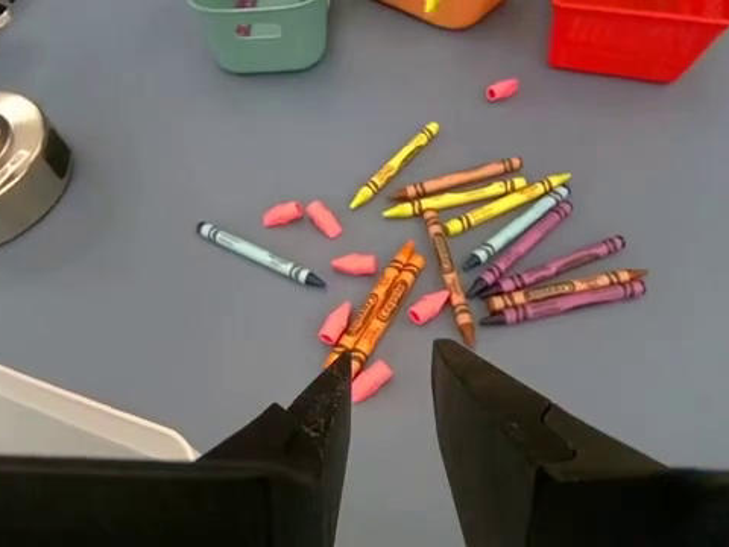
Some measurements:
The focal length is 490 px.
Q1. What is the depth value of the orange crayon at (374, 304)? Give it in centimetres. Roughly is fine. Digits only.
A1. 27

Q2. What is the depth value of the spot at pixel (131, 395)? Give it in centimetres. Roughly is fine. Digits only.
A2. 25

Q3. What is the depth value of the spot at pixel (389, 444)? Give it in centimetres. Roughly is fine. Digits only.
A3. 24

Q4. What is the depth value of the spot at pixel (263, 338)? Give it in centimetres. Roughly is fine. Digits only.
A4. 27

